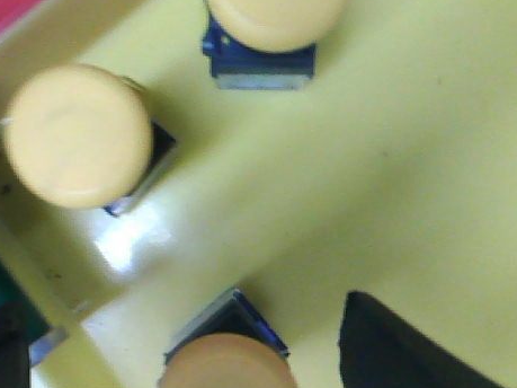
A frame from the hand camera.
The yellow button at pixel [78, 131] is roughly 0.038m across.
